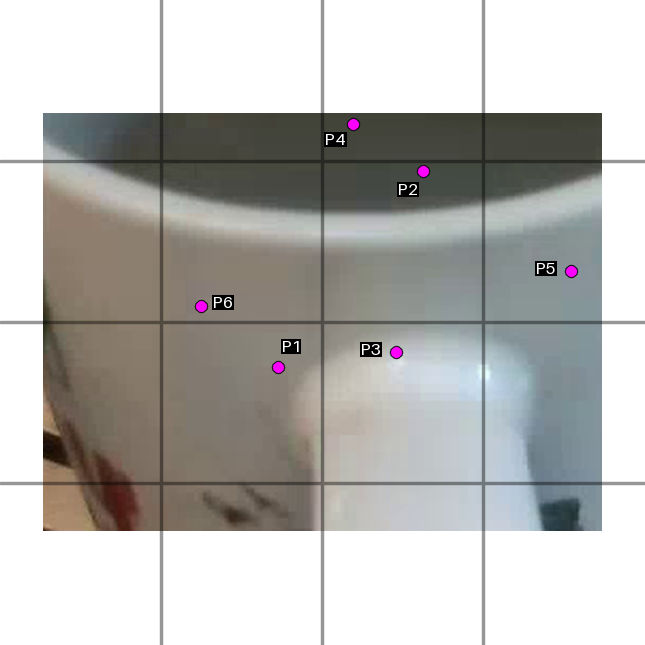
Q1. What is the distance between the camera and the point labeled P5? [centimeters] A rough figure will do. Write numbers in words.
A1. ten centimetres

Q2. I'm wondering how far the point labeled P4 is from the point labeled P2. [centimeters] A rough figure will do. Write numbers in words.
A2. one centimetre

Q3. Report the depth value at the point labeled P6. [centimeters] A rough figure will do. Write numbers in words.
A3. ten centimetres

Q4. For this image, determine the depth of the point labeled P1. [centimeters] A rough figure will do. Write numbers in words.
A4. eleven centimetres

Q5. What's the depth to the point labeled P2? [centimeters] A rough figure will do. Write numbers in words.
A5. eighteen centimetres

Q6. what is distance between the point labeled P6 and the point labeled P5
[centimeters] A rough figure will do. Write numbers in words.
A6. three centimetres

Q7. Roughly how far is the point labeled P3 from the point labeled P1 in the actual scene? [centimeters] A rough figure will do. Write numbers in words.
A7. one centimetre

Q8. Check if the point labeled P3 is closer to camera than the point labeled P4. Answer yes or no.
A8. yes

